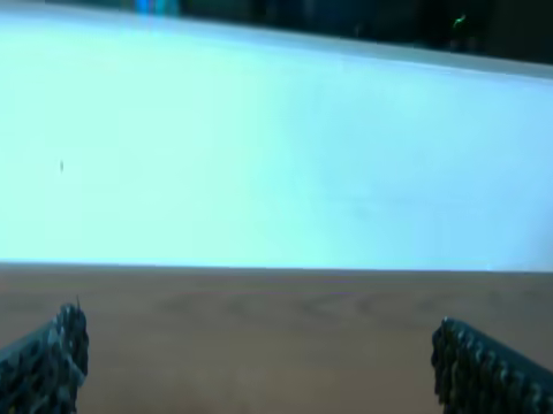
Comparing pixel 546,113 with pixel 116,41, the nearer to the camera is pixel 116,41.
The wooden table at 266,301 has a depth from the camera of 55.4 cm.
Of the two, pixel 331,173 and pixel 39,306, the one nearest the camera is pixel 39,306.
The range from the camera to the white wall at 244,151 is 56.1 cm.
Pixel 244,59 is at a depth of 50.6 cm.
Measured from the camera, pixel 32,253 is 57.6 cm away.
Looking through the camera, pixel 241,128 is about 54.6 cm away.
